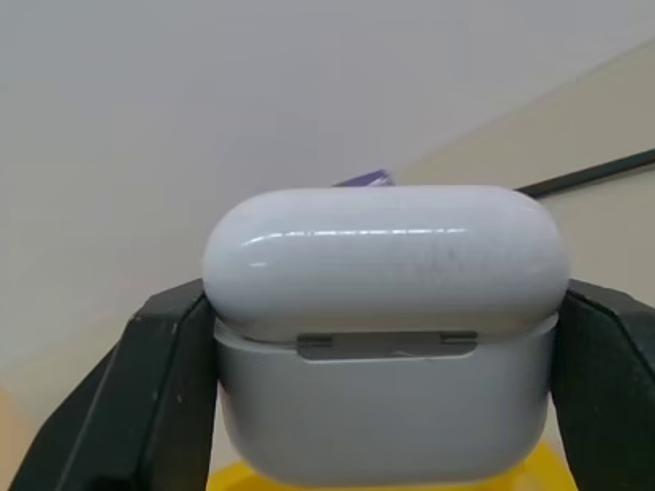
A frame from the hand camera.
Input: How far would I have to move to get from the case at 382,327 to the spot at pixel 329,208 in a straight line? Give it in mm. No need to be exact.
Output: approx 17 mm
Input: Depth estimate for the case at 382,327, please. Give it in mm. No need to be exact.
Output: I'd estimate 83 mm.
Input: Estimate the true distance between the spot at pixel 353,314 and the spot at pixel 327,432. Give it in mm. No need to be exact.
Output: It's about 21 mm.
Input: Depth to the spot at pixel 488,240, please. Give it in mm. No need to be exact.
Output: It's 79 mm away.
